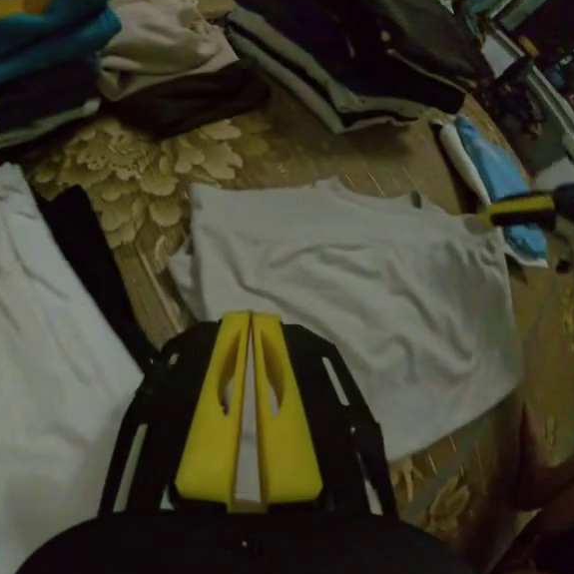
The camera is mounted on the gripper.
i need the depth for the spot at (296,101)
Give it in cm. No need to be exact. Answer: 49 centimetres
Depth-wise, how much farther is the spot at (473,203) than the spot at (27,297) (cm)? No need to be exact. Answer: 42 centimetres
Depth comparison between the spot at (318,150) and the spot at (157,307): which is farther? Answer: The spot at (318,150)
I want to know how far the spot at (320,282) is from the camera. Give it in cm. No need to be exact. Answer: 36 centimetres
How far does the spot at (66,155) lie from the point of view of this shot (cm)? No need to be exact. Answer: 30 centimetres
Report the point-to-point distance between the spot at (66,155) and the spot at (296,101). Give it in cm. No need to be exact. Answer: 41 centimetres
